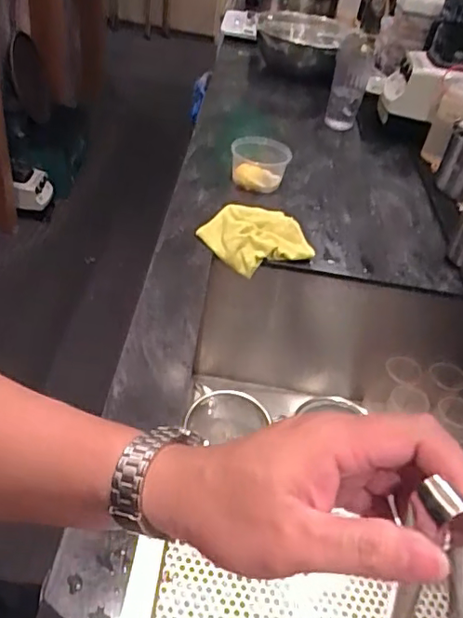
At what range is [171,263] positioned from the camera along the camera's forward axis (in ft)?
2.817

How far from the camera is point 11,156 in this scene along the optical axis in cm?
224.0

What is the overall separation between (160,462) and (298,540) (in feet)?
0.274

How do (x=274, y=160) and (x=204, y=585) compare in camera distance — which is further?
(x=274, y=160)

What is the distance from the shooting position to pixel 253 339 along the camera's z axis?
3.363 feet

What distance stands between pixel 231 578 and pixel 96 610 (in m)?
0.147

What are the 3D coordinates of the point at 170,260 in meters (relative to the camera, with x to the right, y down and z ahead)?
(-0.097, -0.077, 0.865)

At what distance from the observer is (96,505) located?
0.290m

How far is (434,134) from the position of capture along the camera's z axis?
1257mm

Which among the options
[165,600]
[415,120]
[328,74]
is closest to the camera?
[165,600]

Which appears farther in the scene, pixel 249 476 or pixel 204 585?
pixel 204 585

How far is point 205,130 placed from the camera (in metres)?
1.177

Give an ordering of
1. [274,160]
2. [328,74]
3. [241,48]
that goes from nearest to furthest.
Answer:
[274,160] → [328,74] → [241,48]

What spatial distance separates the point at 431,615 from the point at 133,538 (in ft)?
1.038

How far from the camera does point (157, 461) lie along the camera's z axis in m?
0.276

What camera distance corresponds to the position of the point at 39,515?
1.043ft

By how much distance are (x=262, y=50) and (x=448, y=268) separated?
105.4 centimetres

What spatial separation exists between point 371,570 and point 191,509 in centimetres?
8.1

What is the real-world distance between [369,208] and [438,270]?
0.646ft

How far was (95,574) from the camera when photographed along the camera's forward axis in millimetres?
480

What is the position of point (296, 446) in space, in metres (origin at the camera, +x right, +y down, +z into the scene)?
(0.029, 0.061, 0.242)

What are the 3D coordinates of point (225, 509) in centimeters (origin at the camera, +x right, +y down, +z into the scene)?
(-0.3, 8.9, 23.9)

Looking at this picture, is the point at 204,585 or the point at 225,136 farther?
the point at 225,136
